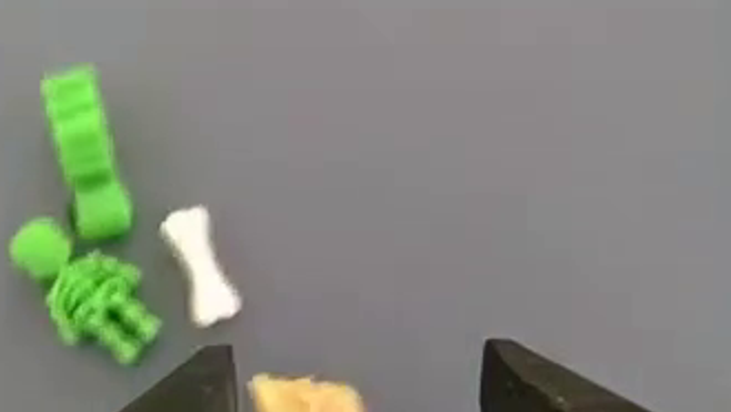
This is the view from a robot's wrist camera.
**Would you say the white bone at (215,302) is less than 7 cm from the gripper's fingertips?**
yes

